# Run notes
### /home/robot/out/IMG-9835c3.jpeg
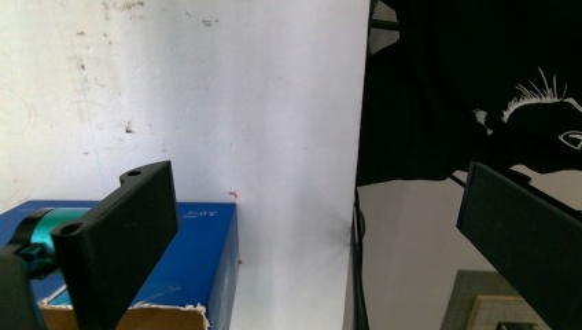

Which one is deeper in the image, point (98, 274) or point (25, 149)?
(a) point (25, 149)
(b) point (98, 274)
(a)

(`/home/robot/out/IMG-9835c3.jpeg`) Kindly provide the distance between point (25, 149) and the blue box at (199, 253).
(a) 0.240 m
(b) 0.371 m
(a)

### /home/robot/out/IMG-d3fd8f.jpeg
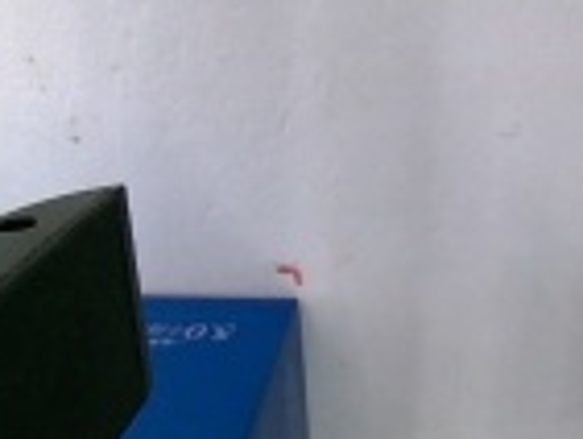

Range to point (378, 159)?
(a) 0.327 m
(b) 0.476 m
(a)

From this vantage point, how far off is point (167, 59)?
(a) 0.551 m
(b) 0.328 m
(b)

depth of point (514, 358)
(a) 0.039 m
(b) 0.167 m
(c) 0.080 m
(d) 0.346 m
(d)

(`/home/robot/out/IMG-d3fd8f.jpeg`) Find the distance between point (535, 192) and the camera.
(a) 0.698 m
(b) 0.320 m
(b)

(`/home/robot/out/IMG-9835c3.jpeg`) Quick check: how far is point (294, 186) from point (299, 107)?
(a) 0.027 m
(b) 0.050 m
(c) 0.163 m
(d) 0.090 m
(d)

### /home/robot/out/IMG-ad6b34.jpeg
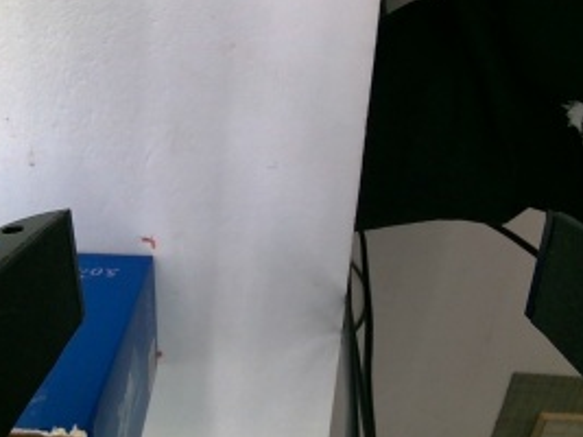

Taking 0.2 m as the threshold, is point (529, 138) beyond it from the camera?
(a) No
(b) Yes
(b)

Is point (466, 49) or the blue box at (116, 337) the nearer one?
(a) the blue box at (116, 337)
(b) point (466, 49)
(a)

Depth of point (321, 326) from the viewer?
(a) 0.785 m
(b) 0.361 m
(b)

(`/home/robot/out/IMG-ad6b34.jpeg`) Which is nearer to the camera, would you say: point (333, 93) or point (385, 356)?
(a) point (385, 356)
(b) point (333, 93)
(b)

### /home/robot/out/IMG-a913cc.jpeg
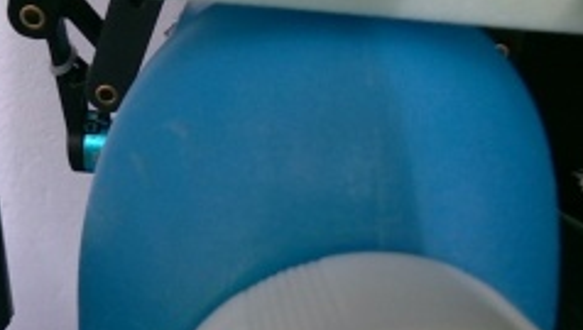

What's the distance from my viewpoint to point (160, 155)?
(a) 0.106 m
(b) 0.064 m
(b)

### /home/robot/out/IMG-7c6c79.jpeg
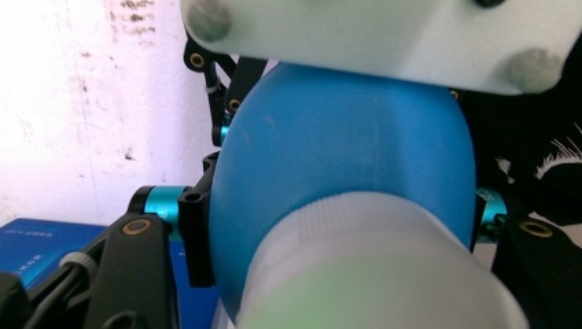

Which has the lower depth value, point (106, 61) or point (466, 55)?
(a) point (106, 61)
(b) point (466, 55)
(b)

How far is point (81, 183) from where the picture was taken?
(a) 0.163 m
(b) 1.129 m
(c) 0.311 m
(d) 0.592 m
(c)

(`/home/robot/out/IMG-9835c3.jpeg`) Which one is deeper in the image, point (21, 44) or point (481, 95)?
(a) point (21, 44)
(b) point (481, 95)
(b)

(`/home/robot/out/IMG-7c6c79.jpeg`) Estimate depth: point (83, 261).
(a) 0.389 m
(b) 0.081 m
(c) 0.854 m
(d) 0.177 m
(b)

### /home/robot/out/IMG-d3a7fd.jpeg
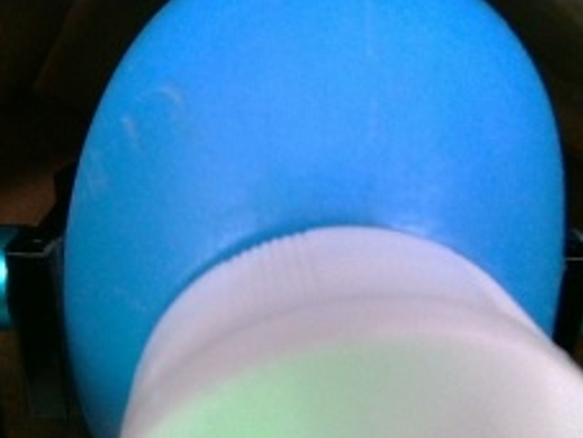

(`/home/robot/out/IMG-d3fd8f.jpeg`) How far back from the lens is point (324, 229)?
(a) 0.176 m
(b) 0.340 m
(b)

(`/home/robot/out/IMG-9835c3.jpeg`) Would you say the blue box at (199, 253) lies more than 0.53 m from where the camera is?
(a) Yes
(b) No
(b)

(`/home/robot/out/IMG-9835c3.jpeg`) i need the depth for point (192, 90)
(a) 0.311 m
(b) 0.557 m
(a)

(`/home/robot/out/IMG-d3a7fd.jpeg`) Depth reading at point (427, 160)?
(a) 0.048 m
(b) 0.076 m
(b)

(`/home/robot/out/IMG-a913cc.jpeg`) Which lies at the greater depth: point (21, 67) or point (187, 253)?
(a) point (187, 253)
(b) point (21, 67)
(b)

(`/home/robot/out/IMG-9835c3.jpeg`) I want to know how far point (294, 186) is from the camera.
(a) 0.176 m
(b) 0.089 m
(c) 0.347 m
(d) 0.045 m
(c)

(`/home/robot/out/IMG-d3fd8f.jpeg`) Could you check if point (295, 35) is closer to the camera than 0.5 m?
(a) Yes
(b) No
(a)

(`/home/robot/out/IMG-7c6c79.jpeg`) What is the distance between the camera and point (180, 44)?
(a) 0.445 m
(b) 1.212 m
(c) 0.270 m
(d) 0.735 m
(c)

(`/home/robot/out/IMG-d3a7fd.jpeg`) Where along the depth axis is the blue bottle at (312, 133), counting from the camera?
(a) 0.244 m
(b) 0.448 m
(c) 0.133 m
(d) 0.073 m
(d)

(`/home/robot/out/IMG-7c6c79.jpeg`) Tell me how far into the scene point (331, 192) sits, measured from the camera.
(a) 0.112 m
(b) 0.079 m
(b)

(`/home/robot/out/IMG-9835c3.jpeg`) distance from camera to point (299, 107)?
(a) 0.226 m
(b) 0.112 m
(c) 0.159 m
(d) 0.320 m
(d)

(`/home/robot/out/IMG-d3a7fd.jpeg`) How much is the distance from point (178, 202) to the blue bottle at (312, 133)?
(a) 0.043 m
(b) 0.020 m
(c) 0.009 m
(b)

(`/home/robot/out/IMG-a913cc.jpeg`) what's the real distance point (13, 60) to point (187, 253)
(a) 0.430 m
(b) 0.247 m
(b)

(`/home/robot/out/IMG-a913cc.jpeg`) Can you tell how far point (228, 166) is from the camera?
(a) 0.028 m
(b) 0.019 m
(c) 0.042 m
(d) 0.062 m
(d)

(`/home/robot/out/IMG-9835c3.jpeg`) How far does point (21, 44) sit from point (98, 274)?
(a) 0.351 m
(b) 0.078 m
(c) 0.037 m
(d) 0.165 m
(a)

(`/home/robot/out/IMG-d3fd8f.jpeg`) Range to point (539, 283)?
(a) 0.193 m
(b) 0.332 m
(b)

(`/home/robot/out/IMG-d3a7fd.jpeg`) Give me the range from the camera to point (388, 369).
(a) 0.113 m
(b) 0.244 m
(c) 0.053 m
(c)

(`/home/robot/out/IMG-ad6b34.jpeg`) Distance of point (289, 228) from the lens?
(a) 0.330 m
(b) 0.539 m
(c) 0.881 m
(a)

